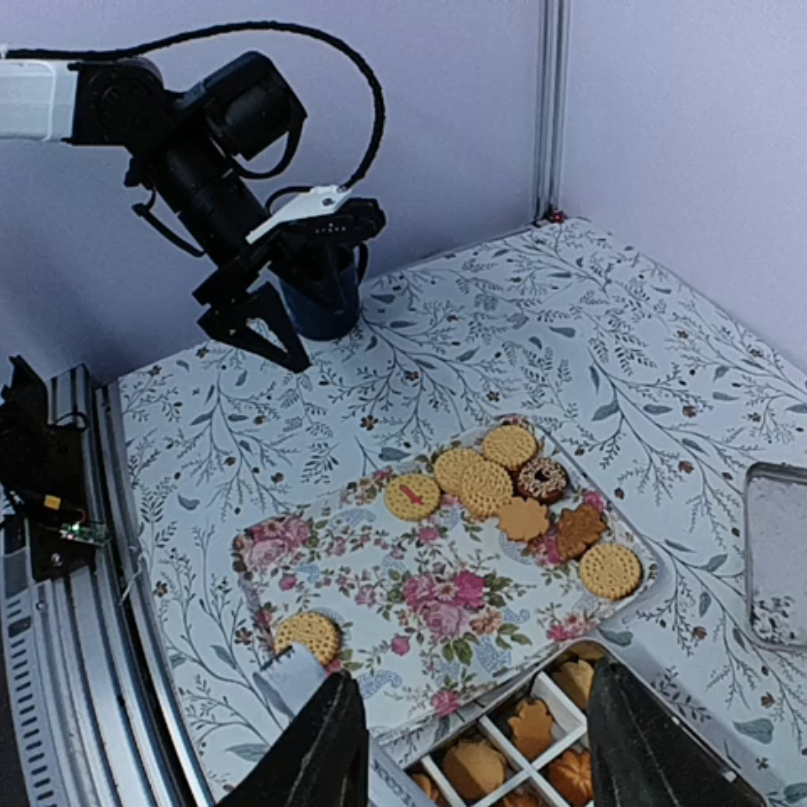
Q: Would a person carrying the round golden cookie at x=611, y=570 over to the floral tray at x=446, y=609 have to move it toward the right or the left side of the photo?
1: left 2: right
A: 1: left
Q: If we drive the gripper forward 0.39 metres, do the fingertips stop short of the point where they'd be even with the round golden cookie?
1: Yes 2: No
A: 2: No
